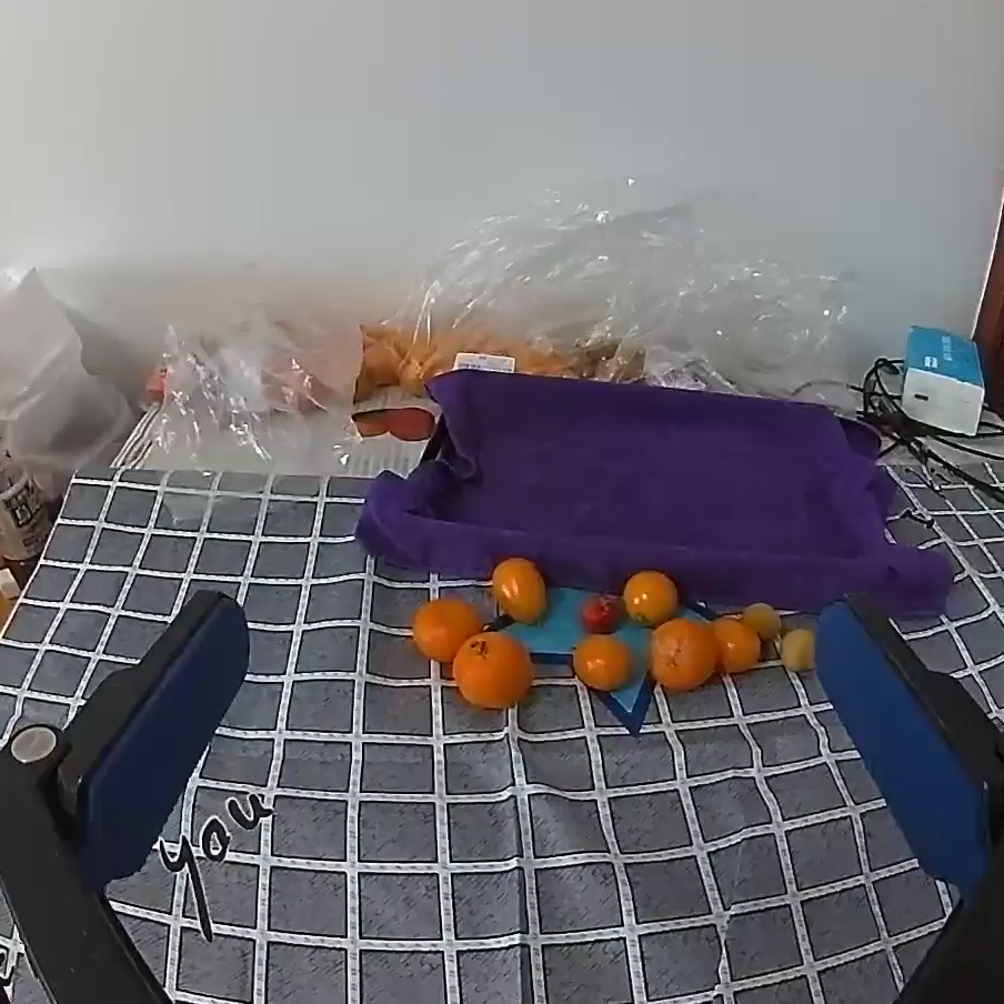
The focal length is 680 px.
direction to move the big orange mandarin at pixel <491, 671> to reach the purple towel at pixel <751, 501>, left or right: right
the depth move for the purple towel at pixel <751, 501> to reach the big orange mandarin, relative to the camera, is closer
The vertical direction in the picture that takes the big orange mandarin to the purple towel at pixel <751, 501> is up.
